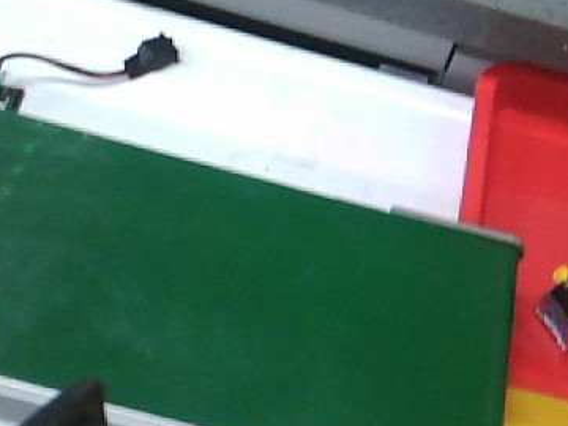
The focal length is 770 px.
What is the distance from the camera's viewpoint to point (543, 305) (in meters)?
0.475

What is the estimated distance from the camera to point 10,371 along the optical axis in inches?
14.43

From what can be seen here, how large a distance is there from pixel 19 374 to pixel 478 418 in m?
0.218

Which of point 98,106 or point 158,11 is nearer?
point 98,106

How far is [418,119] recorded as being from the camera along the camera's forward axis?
0.563 metres

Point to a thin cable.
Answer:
(147, 57)

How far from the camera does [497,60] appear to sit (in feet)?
1.814

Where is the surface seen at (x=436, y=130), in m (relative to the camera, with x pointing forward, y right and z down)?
(0.558, 0.111, -0.060)

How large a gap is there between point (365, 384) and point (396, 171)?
19.5 centimetres

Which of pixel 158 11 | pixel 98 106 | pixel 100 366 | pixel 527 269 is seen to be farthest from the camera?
pixel 158 11

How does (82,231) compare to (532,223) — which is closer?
(82,231)

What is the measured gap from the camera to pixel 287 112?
0.553 meters

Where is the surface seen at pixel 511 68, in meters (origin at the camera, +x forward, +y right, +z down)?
(0.550, 0.164, -0.104)

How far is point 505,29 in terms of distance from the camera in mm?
510

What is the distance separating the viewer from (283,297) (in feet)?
1.317

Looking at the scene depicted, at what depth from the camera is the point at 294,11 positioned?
574 millimetres

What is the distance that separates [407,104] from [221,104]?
136 mm

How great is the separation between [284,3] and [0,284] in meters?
0.295
